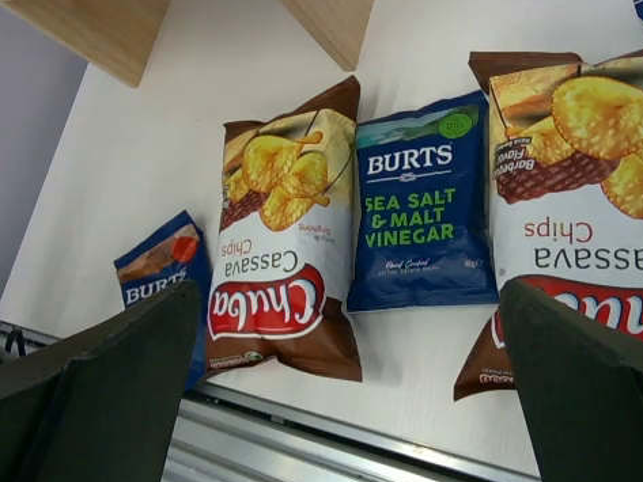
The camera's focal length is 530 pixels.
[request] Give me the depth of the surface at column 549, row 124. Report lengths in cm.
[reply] 35.6 cm
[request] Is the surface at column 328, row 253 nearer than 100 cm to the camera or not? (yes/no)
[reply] yes
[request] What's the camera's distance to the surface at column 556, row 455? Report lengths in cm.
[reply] 10.9 cm
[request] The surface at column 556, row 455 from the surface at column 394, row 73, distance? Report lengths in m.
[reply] 0.494 m
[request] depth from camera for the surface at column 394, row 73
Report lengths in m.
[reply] 0.550 m
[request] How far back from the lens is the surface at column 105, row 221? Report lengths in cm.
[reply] 74.5 cm
